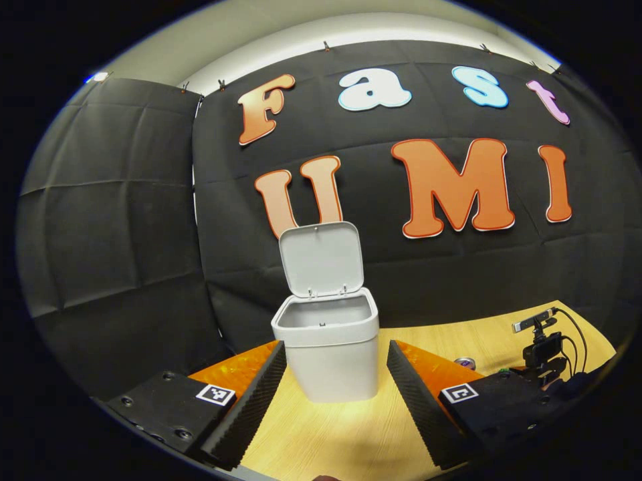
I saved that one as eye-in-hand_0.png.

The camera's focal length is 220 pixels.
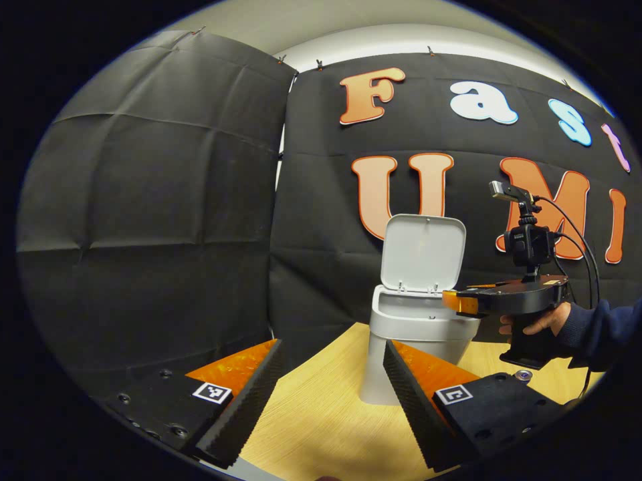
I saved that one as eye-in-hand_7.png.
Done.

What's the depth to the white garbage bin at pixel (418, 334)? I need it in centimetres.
31.7
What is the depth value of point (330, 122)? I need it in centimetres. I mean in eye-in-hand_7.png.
72.8
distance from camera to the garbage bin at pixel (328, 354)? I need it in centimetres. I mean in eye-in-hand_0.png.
37.7
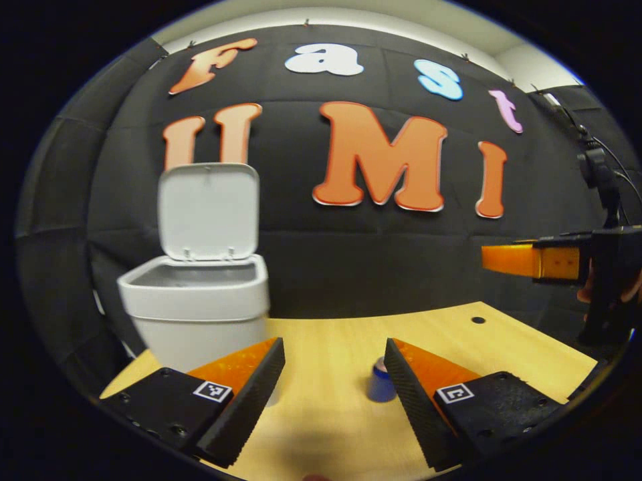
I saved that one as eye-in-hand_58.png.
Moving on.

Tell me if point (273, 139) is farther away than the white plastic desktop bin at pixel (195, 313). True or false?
true
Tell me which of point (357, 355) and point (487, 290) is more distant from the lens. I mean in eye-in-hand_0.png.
point (487, 290)
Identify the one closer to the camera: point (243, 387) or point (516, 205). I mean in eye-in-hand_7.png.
point (243, 387)
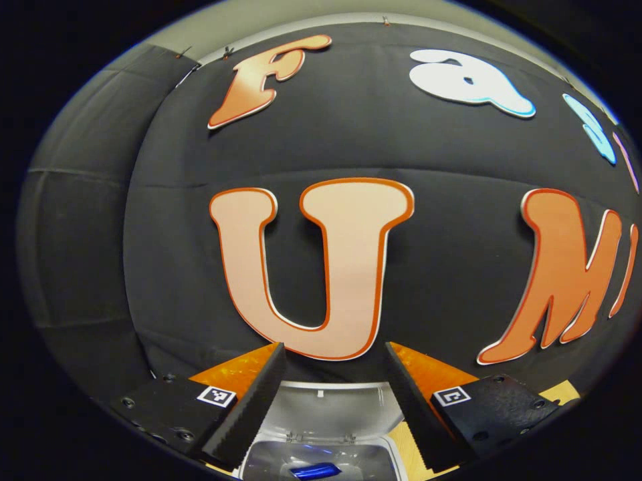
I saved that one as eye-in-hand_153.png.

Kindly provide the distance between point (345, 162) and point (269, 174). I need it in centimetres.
13.7
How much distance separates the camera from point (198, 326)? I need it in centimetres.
40.9
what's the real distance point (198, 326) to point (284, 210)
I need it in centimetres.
37.2
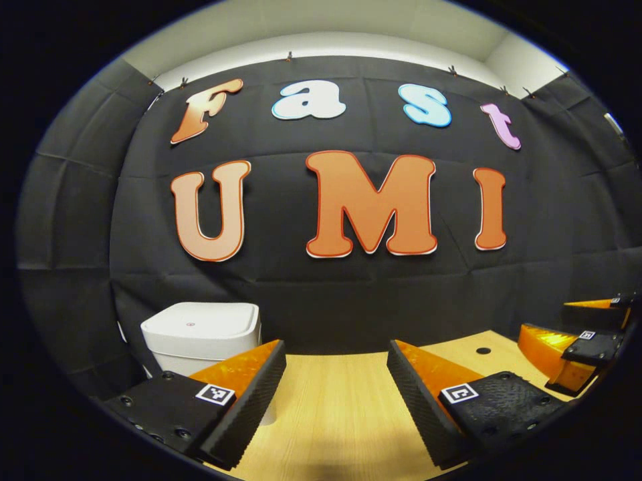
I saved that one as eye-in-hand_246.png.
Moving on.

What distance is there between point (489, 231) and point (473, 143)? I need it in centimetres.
36.7
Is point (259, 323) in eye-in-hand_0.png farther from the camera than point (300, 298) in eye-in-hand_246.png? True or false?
true
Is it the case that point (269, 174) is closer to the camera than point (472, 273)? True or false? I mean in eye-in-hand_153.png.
false
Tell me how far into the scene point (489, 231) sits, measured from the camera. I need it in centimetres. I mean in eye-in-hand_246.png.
54.3
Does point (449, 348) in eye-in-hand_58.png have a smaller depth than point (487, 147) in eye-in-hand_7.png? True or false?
true
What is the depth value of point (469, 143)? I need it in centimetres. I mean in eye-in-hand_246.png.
55.1
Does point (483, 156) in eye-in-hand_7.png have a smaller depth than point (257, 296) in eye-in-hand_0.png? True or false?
true
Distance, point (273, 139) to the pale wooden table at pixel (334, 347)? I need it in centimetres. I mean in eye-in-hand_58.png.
60.6
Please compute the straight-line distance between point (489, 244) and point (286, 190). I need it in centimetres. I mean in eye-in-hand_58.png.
69.6
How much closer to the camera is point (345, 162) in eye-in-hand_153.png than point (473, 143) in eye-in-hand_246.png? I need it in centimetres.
23.8
